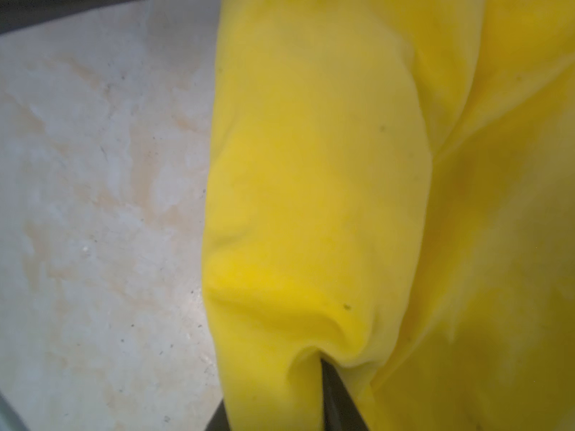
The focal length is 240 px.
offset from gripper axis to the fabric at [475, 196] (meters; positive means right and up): (+0.081, +0.049)
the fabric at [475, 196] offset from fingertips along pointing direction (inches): 1.7
